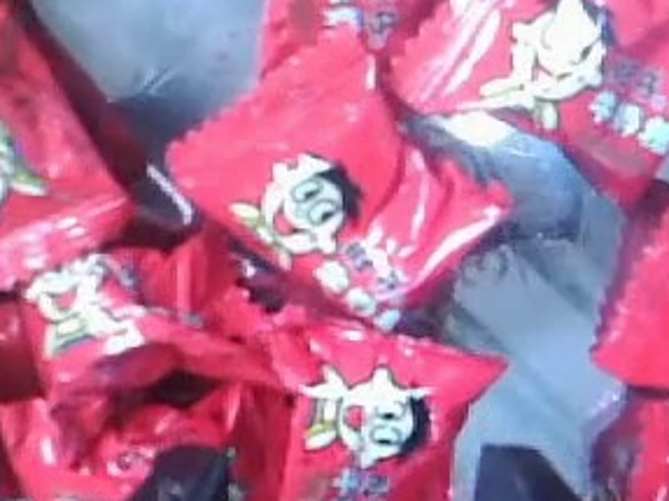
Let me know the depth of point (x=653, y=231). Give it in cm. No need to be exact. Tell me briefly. Approximately 15 centimetres.
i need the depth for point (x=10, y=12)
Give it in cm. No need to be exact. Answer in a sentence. It's 13 centimetres away.
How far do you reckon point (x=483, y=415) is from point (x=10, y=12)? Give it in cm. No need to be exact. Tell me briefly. Roughly 8 centimetres in a straight line.
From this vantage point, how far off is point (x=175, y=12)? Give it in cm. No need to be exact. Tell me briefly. Roughly 14 centimetres.
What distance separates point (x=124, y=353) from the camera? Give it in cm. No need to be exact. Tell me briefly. About 14 centimetres from the camera.
